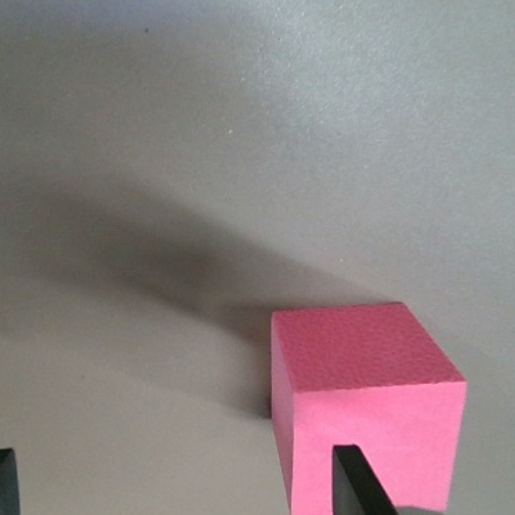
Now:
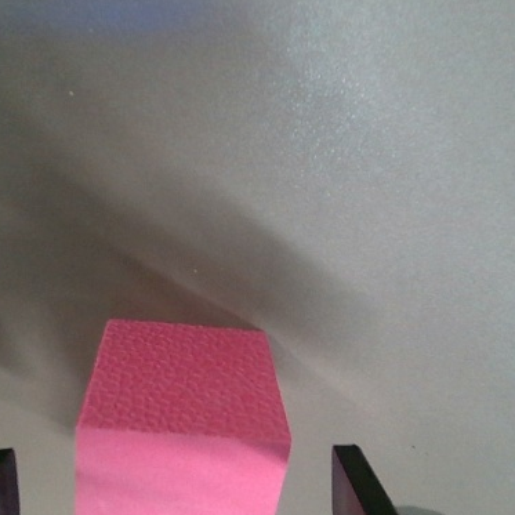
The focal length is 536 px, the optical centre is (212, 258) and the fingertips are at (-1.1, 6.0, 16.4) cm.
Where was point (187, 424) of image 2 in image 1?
[378, 379]
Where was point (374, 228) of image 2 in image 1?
[488, 200]
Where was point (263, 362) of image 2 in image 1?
[413, 326]
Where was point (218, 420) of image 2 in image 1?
[401, 373]
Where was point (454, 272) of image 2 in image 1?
out of view
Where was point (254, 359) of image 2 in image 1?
[406, 325]
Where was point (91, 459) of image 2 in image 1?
[306, 417]
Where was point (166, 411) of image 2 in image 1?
[357, 372]
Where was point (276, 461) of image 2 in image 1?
[455, 400]
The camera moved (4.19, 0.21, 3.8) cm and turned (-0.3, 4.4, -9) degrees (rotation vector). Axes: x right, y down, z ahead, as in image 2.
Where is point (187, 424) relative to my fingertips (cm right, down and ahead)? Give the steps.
In image 1: (378, 379)
Lens distortion: small
Without the rotation = (378, 379) rotated by (0.3, -4.4, 9) degrees = (314, 395)
Disparity in x = 314 - 187 = 127 px
Pixels from centre = 314 - 212 = 102 px
Depth = (focal length * move right - pixels from centre * move ahead) / disparity = (536 * 4.19 - 102 * 3.8) / 127 = (2245.84 - 387.6) / 127 = 1858.24 / 127 = 14.6 cm
Right of the camera = (x - centre x) * depth / focal length = (187 - 212) * 14.6 / 536 = -0.7 cm
Down from the camera = (y - centre y) * depth / focal length = (424 - 258) * 14.6 / 536 = 4.5 cm
Offset = (right, down, depth) - fingertips = (-0.7, 4.5, 14.6) - (-1.1, 6.0, 16.4) = (0.4, -1.5, -1.8) cm
Between the fingers? maybe
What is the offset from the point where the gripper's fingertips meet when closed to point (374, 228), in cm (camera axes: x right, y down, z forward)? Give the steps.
In image 1: (488, 200)
Lens distortion: small
Without the rotation = (488, 200) rotated by (0.3, -4.4, 9) degrees = (444, 238)
Disparity in x = 444 - 374 = 70 px
Pixels from centre = 444 - 212 = 232 px
Depth = (focal length * move right - pixels from centre * move ahead) / disparity = (536 * 4.19 - 232 * 3.8) / 70 = (2245.84 - 881.6) / 70 = 1364.24 / 70 = 19.5 cm
Right of the camera = (x - centre x) * depth / focal length = (374 - 212) * 19.5 / 536 = 5.9 cm
Down from the camera = (y - centre y) * depth / focal length = (228 - 258) * 19.5 / 536 = -1.1 cm
Offset = (right, down, depth) - fingertips = (5.9, -1.1, 19.5) - (-1.1, 6.0, 16.4) = (7.0, -7.1, 3.1) cm
Between the fingers? no
